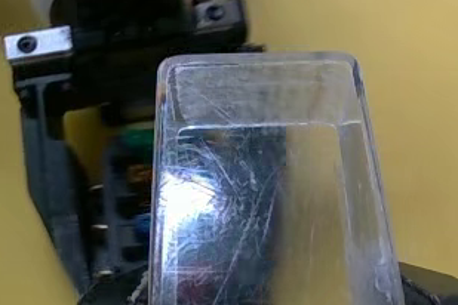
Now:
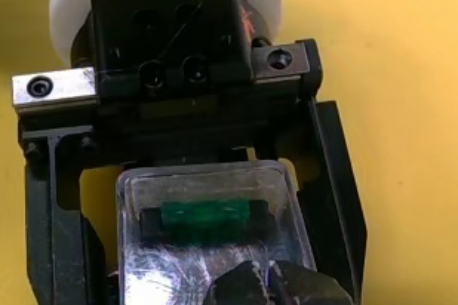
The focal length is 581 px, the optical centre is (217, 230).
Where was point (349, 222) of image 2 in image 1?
moved
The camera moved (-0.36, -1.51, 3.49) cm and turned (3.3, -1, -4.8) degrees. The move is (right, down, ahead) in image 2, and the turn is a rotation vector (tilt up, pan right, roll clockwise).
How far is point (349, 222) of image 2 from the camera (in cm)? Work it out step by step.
Same point in image 1: it moved, so can't triangulate
Depth by eye ≈ 13.6 cm
